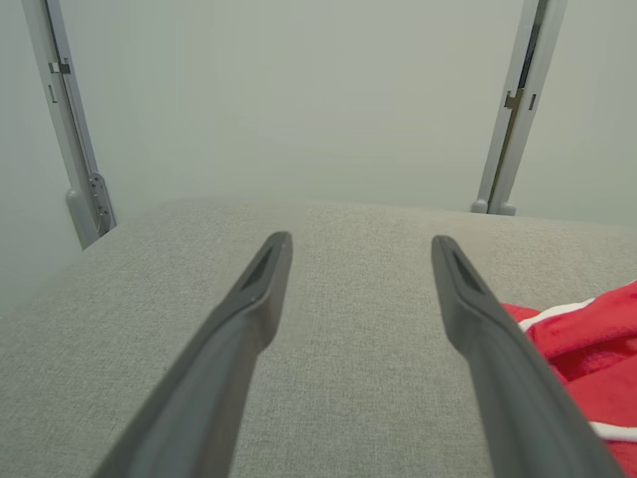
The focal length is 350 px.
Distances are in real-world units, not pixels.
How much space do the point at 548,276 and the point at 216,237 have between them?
0.360 metres

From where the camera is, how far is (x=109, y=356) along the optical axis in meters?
0.269

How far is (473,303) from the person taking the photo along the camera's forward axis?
0.078m

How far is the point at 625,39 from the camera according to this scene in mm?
628

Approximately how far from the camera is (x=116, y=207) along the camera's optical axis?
967mm

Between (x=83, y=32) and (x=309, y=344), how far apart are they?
2.846ft

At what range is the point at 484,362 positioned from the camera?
2.76 inches

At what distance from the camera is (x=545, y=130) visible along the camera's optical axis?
29.05 inches

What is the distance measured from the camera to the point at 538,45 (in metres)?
0.666

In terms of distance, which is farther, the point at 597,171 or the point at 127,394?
the point at 597,171

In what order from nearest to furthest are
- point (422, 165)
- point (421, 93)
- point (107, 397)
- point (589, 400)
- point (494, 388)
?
point (494, 388) → point (589, 400) → point (107, 397) → point (421, 93) → point (422, 165)

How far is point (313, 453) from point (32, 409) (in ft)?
0.602

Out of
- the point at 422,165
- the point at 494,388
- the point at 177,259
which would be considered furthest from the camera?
the point at 422,165

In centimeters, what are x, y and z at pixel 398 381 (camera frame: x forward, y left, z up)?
(24.3, -5.6, -9.9)

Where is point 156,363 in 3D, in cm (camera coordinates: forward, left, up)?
(26.2, 11.5, -8.9)

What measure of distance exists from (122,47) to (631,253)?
0.988 metres

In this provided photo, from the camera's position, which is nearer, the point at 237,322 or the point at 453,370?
the point at 237,322

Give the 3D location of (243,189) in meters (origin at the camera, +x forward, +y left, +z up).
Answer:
(0.903, 0.187, 0.126)

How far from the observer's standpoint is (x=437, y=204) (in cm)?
85.9

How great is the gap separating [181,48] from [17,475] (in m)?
0.782

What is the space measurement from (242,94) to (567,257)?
705 mm

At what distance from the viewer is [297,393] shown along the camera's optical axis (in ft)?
0.784

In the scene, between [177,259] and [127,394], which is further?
[177,259]
